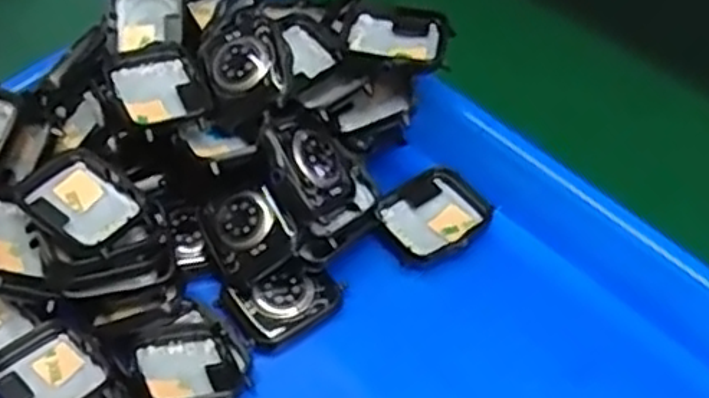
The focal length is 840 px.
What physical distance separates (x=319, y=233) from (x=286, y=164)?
0.033 meters

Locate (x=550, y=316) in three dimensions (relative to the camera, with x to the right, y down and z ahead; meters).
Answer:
(0.076, 0.048, 0.343)

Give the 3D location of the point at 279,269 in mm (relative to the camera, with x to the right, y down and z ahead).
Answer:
(-31, 28, 332)

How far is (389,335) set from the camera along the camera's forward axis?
0.342m

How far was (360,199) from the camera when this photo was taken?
34.7cm

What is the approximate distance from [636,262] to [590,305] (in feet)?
0.080

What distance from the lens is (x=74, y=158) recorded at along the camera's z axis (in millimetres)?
325

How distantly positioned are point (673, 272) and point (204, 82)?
19.8cm

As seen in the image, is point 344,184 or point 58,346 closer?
point 58,346

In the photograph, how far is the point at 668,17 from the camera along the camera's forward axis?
0.972 metres

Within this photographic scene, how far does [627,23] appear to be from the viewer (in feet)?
3.190

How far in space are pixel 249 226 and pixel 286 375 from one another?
0.061 metres

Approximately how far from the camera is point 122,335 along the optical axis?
30.6 centimetres

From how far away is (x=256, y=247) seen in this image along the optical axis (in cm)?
32.8

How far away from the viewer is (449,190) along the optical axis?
1.230 feet

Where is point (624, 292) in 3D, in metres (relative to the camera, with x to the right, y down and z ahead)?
(0.103, 0.037, 0.340)

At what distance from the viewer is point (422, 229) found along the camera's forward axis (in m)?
0.370

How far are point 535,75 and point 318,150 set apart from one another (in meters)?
0.375

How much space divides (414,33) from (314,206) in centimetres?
9.7
